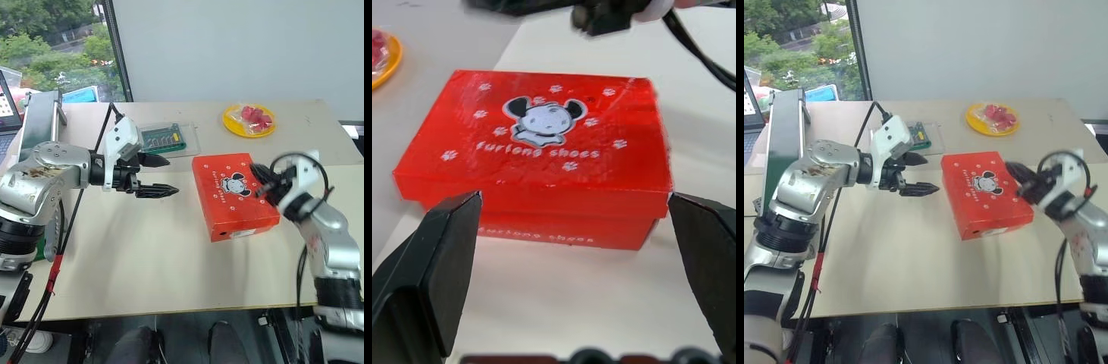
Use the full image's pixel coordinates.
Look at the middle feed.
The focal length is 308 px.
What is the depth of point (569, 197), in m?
0.214
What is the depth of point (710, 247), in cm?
7.7
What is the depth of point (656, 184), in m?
0.208
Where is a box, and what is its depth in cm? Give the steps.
Position in the image: (536, 155)
Opposite edges: (408, 146), (670, 166)
Size in the image = sqrt((670 - 408)^2 + (166 - 146)^2) = 263 px
Real size ≈ 20.0 cm
Depth = focal length * real size / size in the image = 308 * 20.0 / 263 = 23.4 cm
